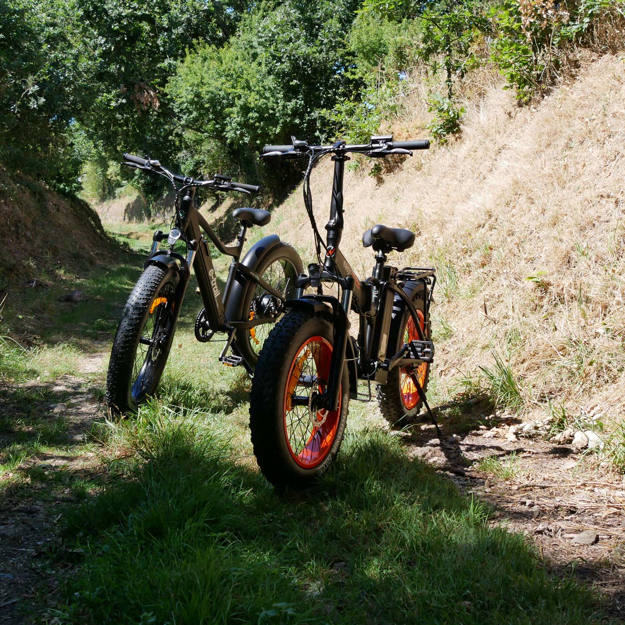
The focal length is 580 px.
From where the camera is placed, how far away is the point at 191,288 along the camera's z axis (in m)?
11.1

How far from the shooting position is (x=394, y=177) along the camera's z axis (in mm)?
11516

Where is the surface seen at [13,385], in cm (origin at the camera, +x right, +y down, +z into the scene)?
(-251, 61, 490)

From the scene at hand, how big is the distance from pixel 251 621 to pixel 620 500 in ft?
7.22

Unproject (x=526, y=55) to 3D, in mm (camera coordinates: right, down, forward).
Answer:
(2956, -3557, 8078)

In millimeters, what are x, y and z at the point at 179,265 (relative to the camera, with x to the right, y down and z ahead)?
(-950, -334, 4184)

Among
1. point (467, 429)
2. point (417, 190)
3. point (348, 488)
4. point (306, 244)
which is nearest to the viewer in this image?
point (348, 488)

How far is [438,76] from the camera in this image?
37.6 ft

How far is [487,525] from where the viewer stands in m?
2.80

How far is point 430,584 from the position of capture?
231cm

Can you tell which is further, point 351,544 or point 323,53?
point 323,53

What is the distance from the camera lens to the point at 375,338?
12.6 feet

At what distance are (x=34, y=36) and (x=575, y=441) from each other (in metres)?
12.1

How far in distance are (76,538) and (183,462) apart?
0.70 metres

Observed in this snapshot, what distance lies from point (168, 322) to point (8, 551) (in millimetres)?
1952

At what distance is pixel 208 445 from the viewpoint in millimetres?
3416

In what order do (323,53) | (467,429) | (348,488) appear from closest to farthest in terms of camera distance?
(348,488) < (467,429) < (323,53)

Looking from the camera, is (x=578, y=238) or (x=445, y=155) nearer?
(x=578, y=238)

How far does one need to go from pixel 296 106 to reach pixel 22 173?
9.07 metres

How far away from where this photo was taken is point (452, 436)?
4.30 meters

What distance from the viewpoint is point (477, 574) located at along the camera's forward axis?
93.0 inches

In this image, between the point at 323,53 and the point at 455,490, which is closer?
the point at 455,490

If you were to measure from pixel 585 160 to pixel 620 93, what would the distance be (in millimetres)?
1142
